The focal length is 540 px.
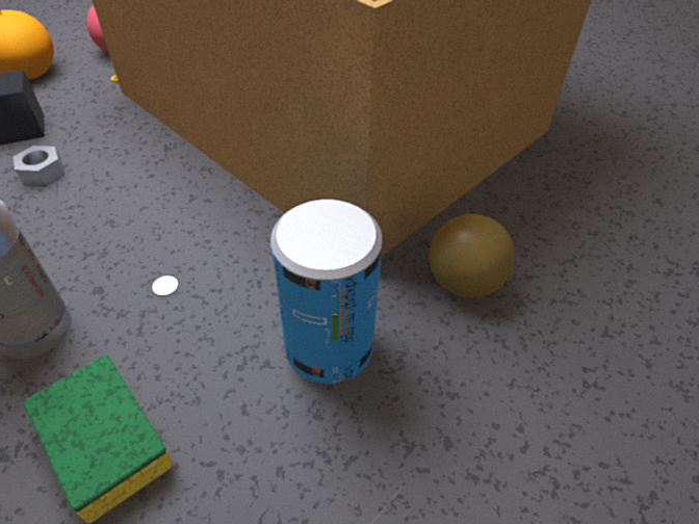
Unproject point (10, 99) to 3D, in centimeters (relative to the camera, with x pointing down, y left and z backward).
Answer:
(-16.4, 34.2, -54.5)

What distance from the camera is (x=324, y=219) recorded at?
1.069 ft

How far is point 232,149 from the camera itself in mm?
516

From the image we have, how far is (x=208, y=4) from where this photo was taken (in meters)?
0.41

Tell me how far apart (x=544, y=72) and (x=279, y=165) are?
268 millimetres

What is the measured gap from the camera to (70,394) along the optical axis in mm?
350

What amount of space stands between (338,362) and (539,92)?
1.136 ft

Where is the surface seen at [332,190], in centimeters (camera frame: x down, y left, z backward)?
(-5.7, 1.4, -42.8)

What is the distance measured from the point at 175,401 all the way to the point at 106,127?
14.33 inches

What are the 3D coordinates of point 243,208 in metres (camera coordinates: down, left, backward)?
(-0.051, 0.100, -0.513)

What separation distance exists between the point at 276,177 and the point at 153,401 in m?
0.21

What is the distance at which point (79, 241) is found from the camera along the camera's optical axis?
480 mm

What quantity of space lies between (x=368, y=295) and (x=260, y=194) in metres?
0.23

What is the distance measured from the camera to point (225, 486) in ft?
1.11

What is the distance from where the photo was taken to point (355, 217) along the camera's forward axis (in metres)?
0.33

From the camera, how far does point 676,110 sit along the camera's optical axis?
0.64m

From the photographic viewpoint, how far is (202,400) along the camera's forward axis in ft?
1.24

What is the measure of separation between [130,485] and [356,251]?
19.6cm
